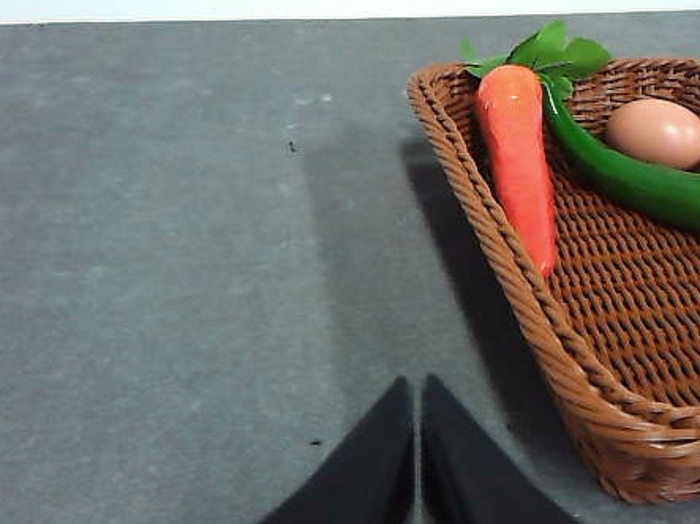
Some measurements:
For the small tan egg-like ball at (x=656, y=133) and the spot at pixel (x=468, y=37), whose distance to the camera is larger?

The farther one is the spot at pixel (x=468, y=37).

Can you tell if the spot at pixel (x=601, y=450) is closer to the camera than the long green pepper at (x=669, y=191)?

yes

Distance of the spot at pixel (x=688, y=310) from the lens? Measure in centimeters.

31.4 centimeters.

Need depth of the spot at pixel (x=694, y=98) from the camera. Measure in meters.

About 0.423 meters.

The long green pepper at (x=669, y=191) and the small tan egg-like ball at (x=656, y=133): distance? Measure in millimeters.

It comes to 55 millimeters.

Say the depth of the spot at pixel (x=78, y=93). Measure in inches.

21.8 inches or so.

